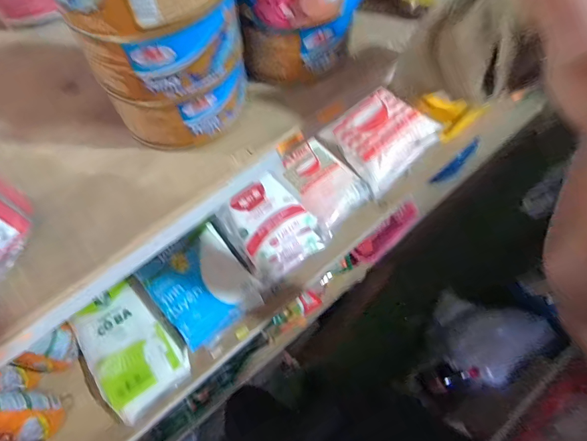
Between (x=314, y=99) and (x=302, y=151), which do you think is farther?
(x=302, y=151)

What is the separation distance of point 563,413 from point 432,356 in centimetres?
46.7

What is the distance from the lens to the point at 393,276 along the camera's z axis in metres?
1.30

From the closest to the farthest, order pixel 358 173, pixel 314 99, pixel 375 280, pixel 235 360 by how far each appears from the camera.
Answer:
pixel 314 99 → pixel 358 173 → pixel 235 360 → pixel 375 280

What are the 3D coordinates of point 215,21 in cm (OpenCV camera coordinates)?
(-3.6, -9.3, 17.3)

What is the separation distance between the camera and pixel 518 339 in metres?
1.13

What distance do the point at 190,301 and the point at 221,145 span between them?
1.184 feet

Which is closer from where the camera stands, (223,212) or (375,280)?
(223,212)

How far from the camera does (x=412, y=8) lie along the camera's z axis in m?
0.27

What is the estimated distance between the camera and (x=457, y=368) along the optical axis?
118.1cm

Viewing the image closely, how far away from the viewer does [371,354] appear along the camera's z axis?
1257 millimetres

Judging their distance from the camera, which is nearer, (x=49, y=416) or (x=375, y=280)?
(x=49, y=416)

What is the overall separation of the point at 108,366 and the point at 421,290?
1018 mm

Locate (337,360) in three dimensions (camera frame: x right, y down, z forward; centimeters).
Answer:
(14.1, 46.2, 125.1)

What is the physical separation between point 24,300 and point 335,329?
116.3 centimetres

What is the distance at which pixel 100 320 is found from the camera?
550 millimetres

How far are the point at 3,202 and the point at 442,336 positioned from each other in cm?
127.8

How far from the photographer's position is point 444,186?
3.809ft

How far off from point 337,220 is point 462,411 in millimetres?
852

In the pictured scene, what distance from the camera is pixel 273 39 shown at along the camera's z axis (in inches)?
8.66

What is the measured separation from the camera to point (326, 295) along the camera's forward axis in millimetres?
986

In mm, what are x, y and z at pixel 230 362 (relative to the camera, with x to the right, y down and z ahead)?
(-149, 334, 873)

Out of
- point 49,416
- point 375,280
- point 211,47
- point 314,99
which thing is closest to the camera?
point 211,47
